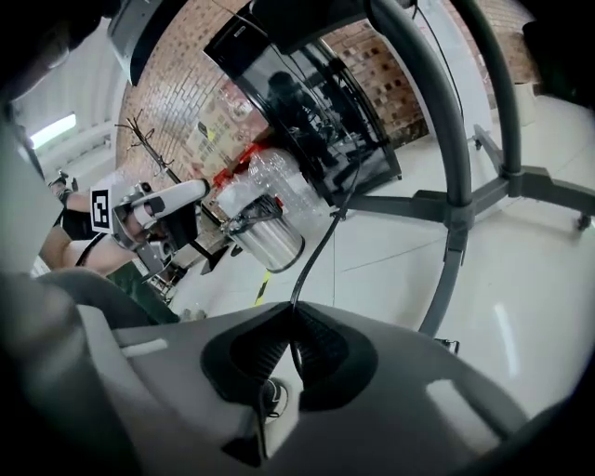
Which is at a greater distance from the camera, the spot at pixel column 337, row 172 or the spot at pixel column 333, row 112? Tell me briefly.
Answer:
Looks like the spot at pixel column 337, row 172.
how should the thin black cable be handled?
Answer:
grip it gently and don't yank it
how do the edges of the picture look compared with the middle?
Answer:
the corners are dark and blurry, while the middle is brighter and clearer.
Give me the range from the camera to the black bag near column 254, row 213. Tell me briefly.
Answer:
I'd say 0.466 m.
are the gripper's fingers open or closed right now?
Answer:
closed, or nearly so, around the cable
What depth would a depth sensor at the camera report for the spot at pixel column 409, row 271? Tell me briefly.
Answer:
Roughly 0.282 m from the viewpoint.
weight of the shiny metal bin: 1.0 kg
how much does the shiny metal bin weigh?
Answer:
the shiny metal bin weighs 1.0 kg.
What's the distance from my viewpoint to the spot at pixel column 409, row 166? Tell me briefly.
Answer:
0.543 m.
